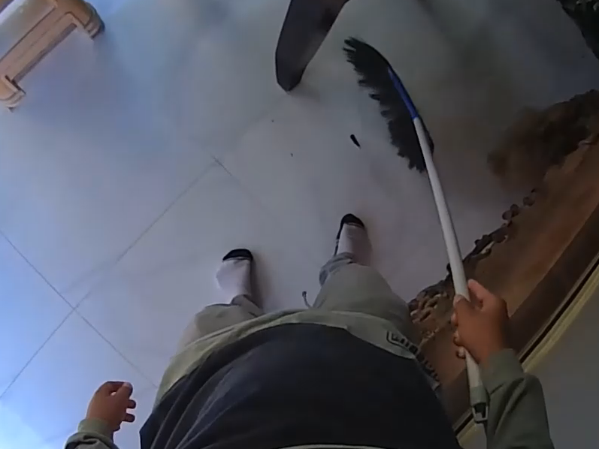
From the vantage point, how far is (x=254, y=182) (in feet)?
4.43

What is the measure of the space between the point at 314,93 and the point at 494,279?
0.77 metres

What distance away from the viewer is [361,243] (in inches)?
53.78

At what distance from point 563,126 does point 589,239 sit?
0.60 meters

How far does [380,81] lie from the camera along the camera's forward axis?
4.392ft

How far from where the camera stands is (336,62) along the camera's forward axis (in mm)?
1307

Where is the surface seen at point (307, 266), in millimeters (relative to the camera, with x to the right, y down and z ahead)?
(24, 124, 1352)

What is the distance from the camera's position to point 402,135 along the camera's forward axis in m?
1.37

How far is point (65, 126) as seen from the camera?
125.5 cm

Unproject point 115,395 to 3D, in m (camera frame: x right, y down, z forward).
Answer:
(-0.266, 0.242, 0.596)

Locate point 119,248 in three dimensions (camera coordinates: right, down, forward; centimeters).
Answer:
(-53.0, 6.2, 129.4)

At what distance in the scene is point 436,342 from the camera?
0.90 m

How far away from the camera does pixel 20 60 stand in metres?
1.04

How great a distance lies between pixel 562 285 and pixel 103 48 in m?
1.37

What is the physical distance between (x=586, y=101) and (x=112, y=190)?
1.49m

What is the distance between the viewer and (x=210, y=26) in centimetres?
134.9
